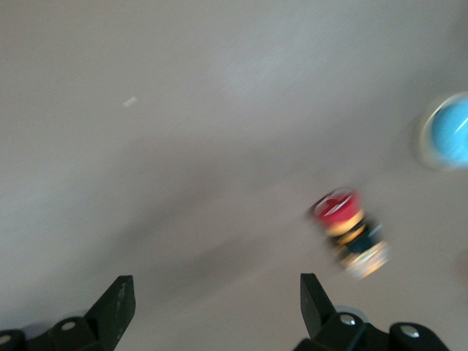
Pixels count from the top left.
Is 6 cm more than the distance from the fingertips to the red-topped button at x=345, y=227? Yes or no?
no
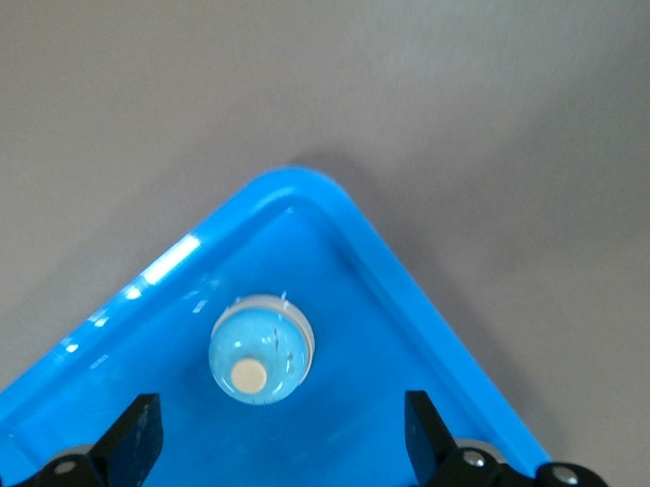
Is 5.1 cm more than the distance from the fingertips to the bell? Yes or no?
no
